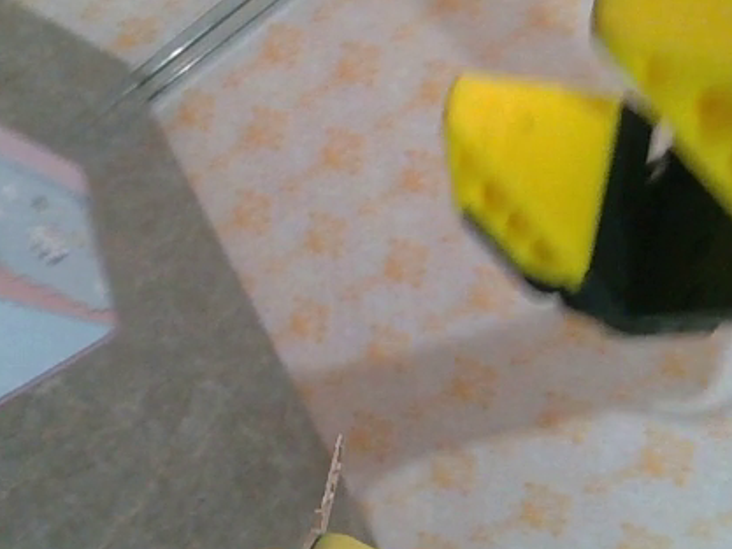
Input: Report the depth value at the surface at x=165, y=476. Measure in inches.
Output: Maybe 17.2 in.
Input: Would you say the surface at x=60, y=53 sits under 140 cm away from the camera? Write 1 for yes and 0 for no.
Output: 1
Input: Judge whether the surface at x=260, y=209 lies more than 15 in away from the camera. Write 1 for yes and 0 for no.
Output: 1
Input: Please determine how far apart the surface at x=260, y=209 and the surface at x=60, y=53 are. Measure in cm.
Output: They're about 26.3 cm apart.
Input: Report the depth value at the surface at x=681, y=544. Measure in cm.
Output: 66.0 cm, roughly.
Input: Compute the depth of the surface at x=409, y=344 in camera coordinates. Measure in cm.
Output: Maybe 73.4 cm.
